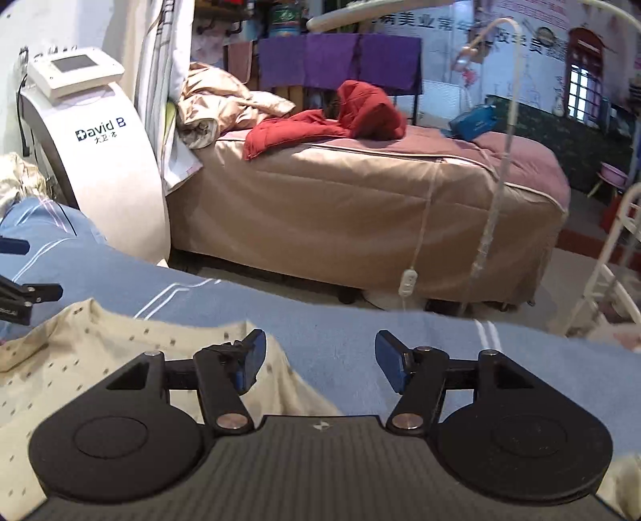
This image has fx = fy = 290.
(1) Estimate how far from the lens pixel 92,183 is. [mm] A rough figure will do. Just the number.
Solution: 626
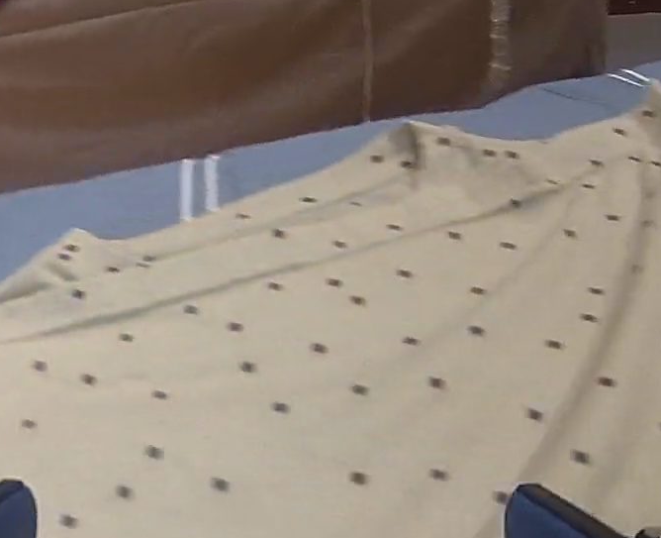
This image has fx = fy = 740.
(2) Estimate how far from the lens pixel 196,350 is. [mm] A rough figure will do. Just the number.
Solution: 279
